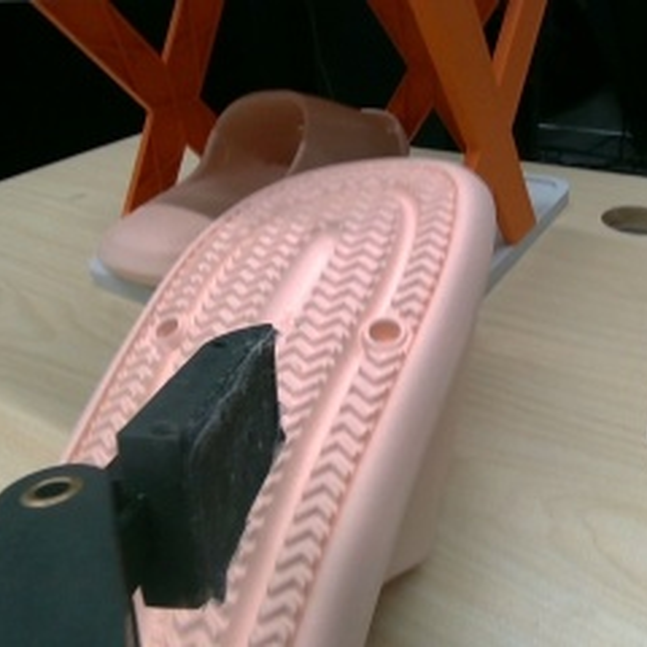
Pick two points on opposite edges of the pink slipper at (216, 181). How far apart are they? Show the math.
Physical size ~ 18.4 cm
Edges: (103, 240), (354, 110)
Size in the image = sqrt((354 - 103)**2 + (240 - 110)**2) = 283 px
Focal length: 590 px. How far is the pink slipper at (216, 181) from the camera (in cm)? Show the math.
Distance = focal length * physical size / size in the image = 590 * 18.4 / 283 = 38.4 cm
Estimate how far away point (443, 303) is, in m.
0.161
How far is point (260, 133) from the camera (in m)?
0.403
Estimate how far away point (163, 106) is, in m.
0.384
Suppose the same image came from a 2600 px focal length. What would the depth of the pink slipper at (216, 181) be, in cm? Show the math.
Distance = focal length * physical size / size in the image = 2600 * 18.4 / 283 = 169.0 cm
